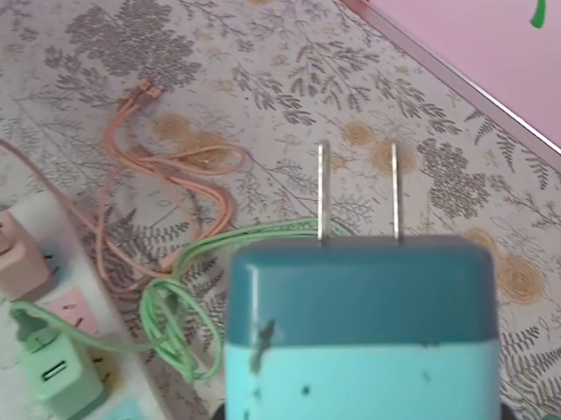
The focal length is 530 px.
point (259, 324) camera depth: 7.9 cm
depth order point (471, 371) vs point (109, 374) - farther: Point (109, 374)
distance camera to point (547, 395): 37.3 cm
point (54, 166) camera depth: 49.0 cm
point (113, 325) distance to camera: 38.5 cm
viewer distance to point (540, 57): 46.2 cm
